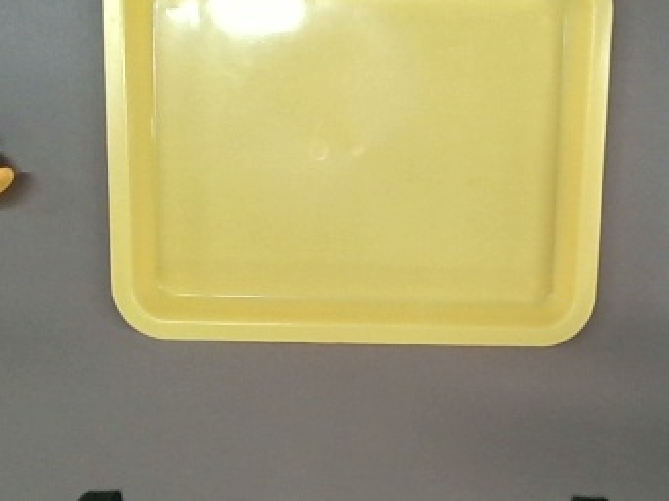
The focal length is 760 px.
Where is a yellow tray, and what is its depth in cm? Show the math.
Pixel: (360, 137)
Opposite edges: (107, 138), (605, 150)
Size in the image = sqrt((605 - 107)**2 + (150 - 138)**2) = 498 px
Physical size ~ 33.5 cm
Depth = focal length * physical size / size in the image = 760 * 33.5 / 498 = 51.1 cm
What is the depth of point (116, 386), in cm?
55.8
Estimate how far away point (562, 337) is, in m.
0.528
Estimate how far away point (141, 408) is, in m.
0.561
